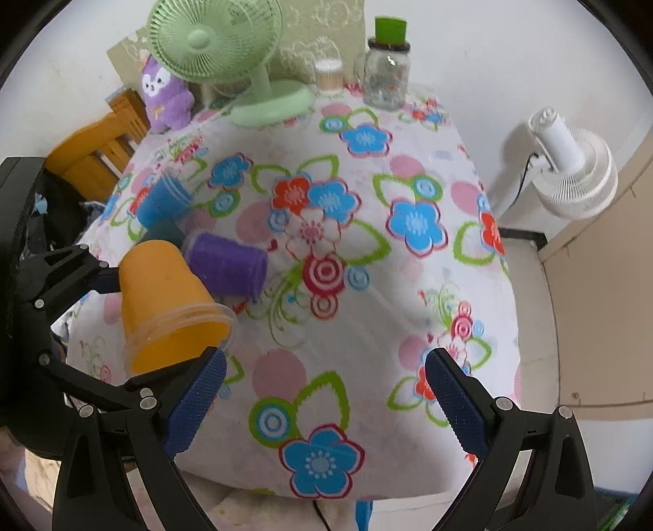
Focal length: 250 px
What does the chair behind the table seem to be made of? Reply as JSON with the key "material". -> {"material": "wood"}
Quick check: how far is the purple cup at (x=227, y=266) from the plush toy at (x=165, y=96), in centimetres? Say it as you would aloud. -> forty-seven centimetres
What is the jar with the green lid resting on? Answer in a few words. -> The table with the floral tablecloth
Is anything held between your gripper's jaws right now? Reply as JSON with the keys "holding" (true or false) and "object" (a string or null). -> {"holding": false, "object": null}
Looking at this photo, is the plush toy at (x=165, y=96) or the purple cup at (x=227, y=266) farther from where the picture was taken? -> the plush toy
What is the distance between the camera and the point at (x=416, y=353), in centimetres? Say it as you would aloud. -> twenty-four centimetres
